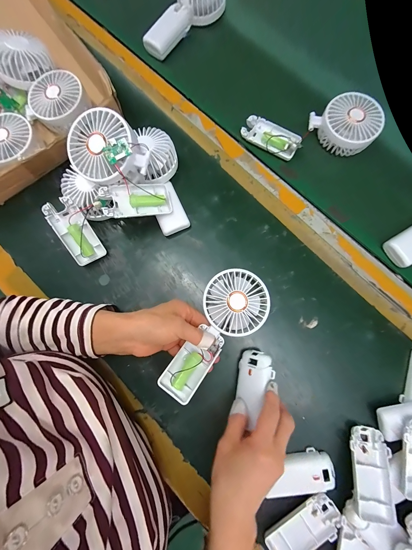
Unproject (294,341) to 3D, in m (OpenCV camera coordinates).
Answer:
(0.129, 0.096, 0.337)

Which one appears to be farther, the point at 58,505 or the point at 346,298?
the point at 346,298

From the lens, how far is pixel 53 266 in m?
0.37

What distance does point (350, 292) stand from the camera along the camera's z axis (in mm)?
341

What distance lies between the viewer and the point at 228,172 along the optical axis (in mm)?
380

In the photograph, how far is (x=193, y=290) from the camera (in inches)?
13.82

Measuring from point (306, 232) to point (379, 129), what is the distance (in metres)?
0.19

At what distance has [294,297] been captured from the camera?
13.58 inches

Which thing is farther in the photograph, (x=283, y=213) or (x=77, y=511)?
(x=283, y=213)

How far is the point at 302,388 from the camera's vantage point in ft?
1.08

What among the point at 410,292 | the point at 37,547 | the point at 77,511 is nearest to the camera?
the point at 37,547

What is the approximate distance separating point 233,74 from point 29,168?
48.0 centimetres

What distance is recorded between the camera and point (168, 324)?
264 millimetres

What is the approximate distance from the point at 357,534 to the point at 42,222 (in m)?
0.60

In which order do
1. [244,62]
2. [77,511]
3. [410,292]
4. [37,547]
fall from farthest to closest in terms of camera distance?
[244,62] → [410,292] → [77,511] → [37,547]

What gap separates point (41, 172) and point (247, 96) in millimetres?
502

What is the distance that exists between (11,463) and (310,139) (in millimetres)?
531

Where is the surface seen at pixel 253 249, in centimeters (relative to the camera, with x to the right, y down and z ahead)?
(7.3, -4.0, 35.8)

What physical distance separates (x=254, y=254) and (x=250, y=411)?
0.696ft

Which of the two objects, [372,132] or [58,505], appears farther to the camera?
[372,132]

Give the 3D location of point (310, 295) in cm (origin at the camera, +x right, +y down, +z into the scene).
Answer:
(15.5, 3.1, 34.4)

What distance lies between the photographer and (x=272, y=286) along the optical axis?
0.35 metres

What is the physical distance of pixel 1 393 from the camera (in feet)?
0.62
